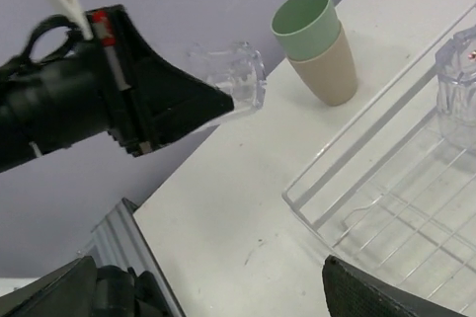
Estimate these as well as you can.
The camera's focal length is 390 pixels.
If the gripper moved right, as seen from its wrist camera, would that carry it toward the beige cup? Yes
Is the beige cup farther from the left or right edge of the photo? Left
